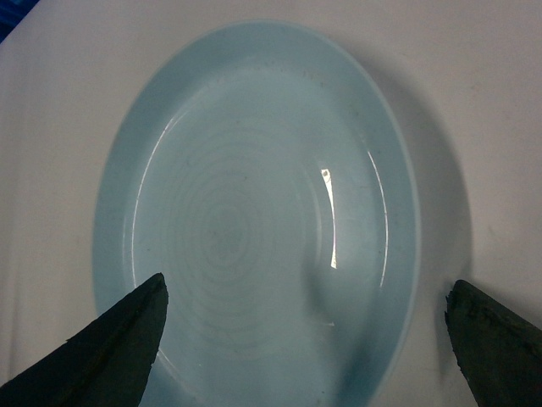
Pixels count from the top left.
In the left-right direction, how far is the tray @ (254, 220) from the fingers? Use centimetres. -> From here, 1.9 centimetres to the left.
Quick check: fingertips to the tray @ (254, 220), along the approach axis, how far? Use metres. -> About 0.051 metres.
